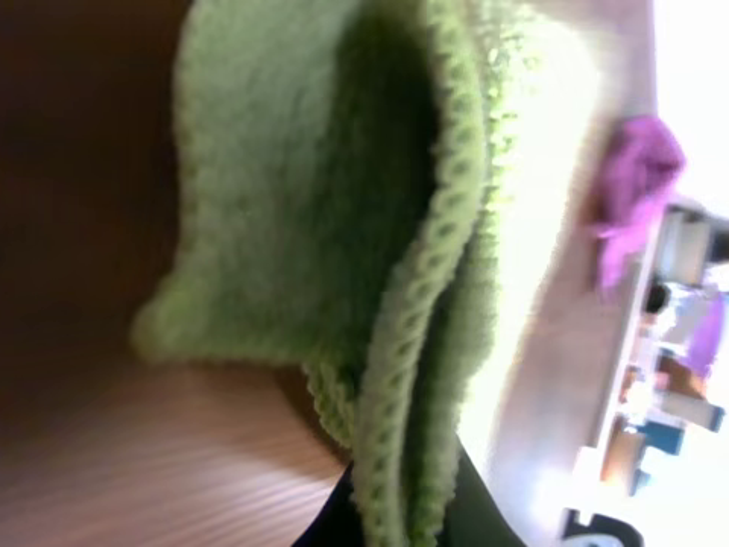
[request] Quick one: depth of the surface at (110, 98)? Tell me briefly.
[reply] Looking through the camera, the surface at (110, 98) is about 8.5 cm away.
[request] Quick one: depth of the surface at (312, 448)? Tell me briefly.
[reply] Looking through the camera, the surface at (312, 448) is about 15.5 cm away.
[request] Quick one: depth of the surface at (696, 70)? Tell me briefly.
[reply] Looking through the camera, the surface at (696, 70) is about 60.3 cm away.
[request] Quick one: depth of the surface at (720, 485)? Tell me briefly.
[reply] Looking through the camera, the surface at (720, 485) is about 279.6 cm away.
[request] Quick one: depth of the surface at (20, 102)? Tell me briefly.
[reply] Looking through the camera, the surface at (20, 102) is about 7.6 cm away.
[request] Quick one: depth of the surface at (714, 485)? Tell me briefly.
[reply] Looking through the camera, the surface at (714, 485) is about 281.2 cm away.
